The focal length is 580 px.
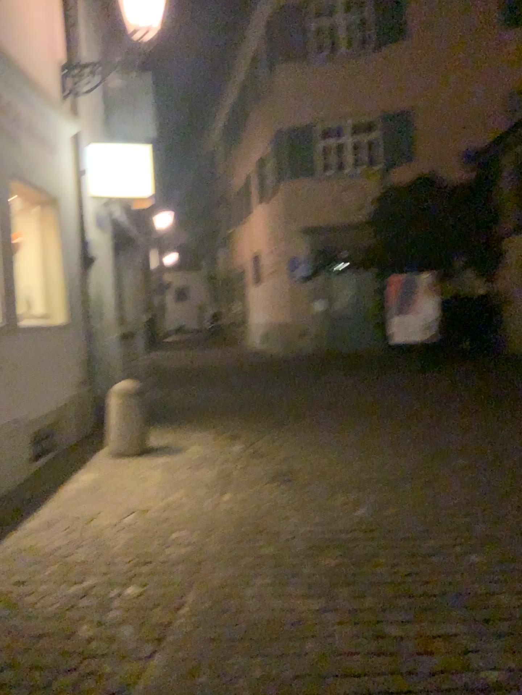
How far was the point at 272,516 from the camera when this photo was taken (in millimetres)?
3957

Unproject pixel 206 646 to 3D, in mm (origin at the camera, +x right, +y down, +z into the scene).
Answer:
(-225, 1298, 2453)

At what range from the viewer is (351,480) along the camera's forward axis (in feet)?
15.5

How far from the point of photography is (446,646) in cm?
244

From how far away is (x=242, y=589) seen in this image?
116 inches

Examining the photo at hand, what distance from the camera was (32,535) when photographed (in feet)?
12.1

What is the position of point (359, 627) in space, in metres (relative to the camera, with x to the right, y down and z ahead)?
(0.44, 1.28, 2.59)

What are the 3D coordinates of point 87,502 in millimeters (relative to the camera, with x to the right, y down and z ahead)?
(-1282, 1206, 4297)

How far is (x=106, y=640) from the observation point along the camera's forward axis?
2498 millimetres

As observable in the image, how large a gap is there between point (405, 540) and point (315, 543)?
55 centimetres

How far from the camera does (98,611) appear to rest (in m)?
2.74

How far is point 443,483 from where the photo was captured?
15.2 feet

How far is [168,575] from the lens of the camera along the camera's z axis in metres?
3.09

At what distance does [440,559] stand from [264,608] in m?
1.13
